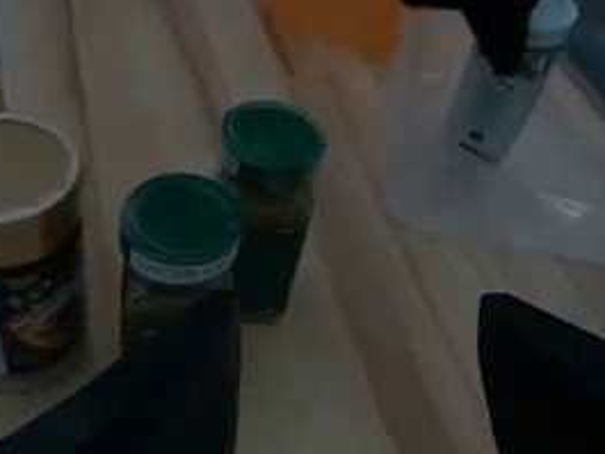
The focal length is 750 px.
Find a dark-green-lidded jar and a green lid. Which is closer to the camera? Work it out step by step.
Dark-green-lidded jar: at (272, 131), depth ~ 31.2 cm
Green lid: at (181, 211), depth ~ 27.0 cm
Comparison: 27.0 < 31.2
Closer: green lid
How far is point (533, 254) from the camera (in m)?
0.442
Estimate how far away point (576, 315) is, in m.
0.412
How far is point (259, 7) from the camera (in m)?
0.584
